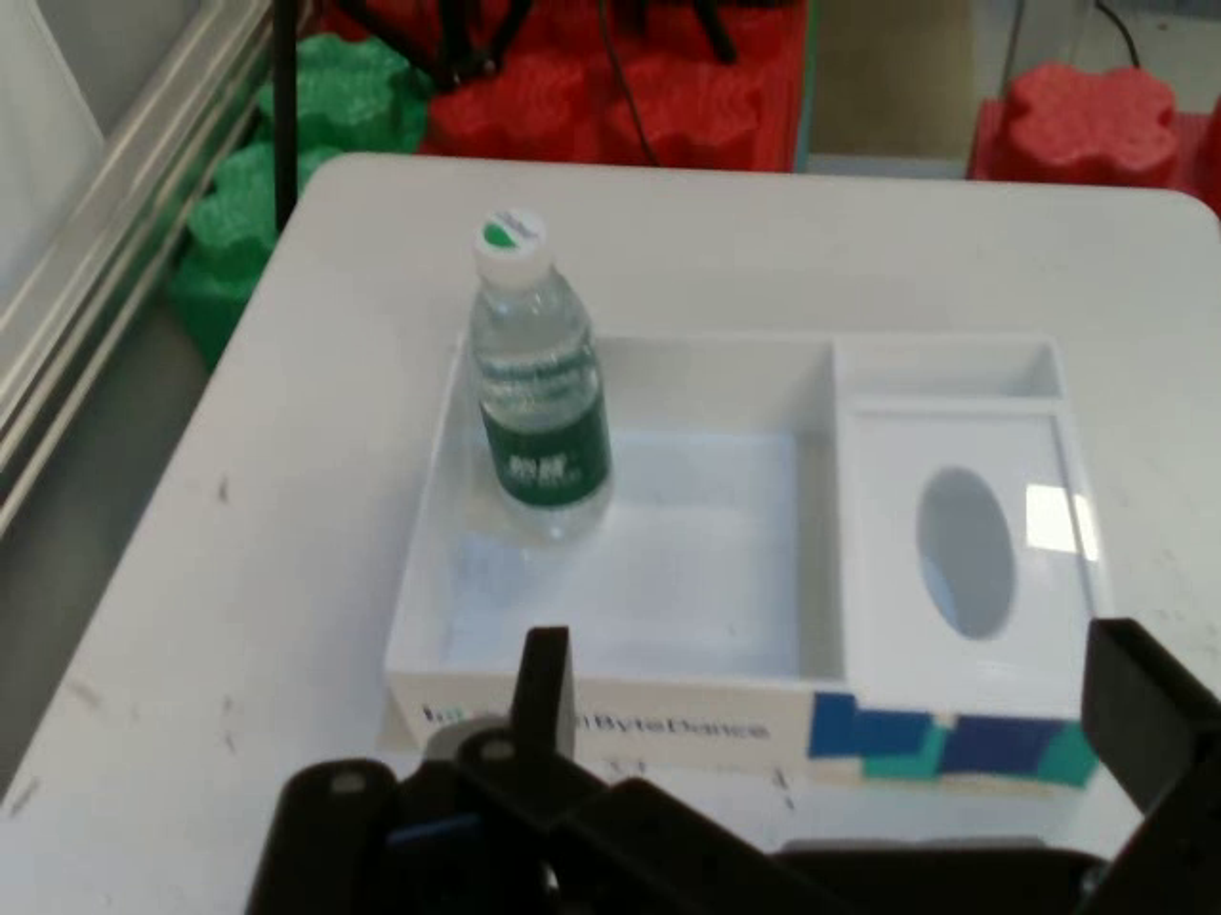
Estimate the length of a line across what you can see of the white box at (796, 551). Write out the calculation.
Real size: about 29.7 cm
Endpoints: (413, 537), (1101, 563)
Apparent size = sqrt((1101 - 413)^2 + (563 - 537)^2) = 688 px
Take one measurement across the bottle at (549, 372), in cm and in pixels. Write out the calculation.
Real size: about 5.6 cm
Endpoints: (475, 383), (598, 366)
Apparent size = sqrt((598 - 475)^2 + (383 - 366)^2) = 124 px
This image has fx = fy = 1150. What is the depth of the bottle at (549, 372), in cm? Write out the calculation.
Depth = focal length * real size / apparent size = 1150 * 5.6 / 124 = 51.9 cm
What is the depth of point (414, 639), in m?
0.512
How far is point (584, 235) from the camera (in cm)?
76.2
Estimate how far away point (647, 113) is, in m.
0.908
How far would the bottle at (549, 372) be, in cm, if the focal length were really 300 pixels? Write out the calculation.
Depth = focal length * real size / apparent size = 300 * 5.6 / 124 = 13.5 cm
